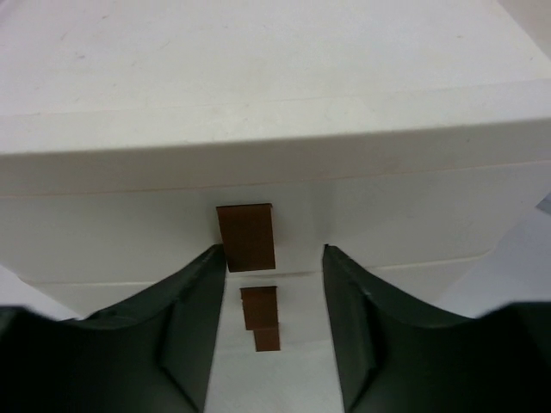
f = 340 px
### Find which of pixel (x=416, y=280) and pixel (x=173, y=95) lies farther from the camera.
Pixel (x=416, y=280)

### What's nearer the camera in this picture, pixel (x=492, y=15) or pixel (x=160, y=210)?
Pixel (x=160, y=210)

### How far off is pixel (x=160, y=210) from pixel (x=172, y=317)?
4.8 centimeters

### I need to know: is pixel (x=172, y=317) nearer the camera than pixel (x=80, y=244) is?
Yes

